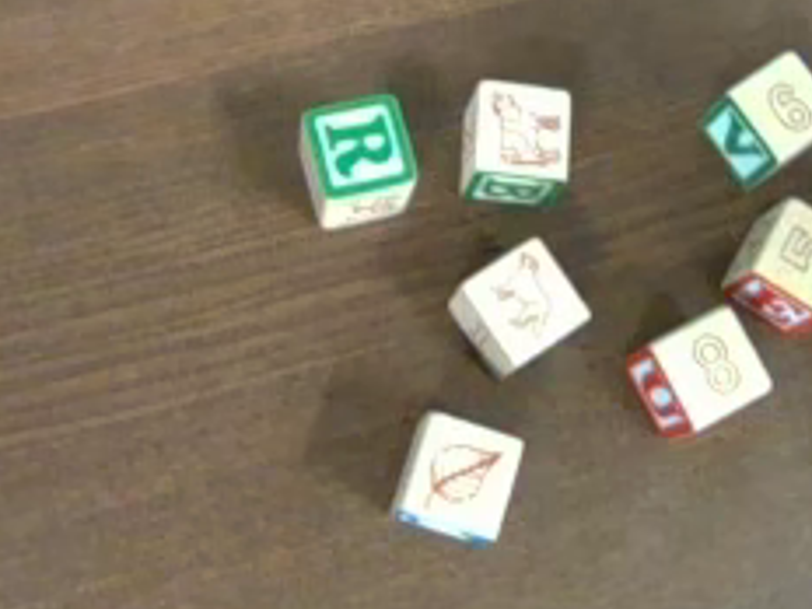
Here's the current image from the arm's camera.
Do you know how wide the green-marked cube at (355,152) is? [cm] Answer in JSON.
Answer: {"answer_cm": 3.2}
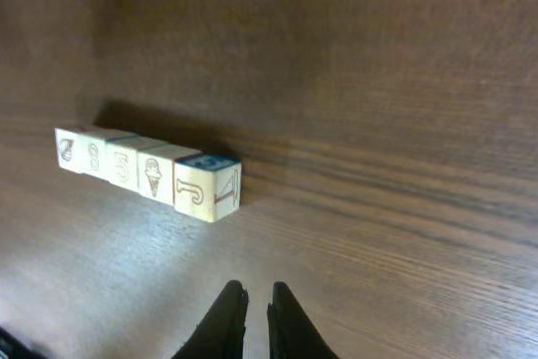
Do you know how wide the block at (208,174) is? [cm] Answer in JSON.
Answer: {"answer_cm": 3.9}
